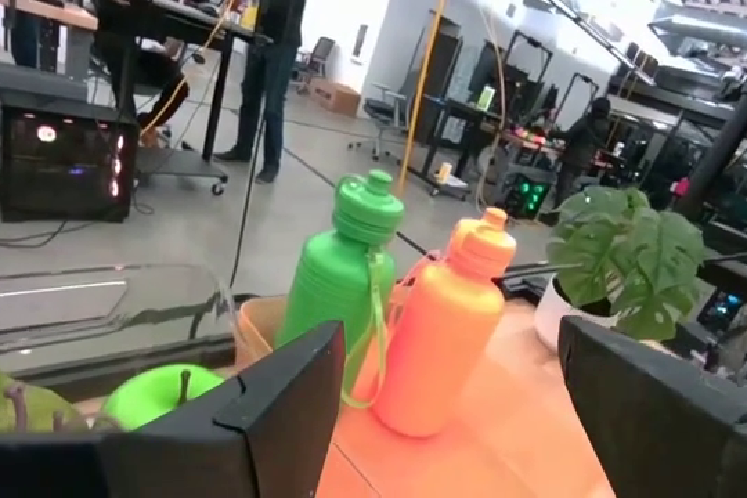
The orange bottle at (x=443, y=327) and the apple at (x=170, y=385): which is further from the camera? the orange bottle
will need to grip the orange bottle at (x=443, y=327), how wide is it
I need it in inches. approx. 2.7 inches
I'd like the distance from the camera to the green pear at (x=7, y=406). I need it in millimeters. approx. 198 millimeters
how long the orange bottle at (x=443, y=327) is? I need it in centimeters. approx. 19.7 centimeters
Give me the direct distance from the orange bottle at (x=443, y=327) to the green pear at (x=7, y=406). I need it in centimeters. approx. 24.3 centimeters
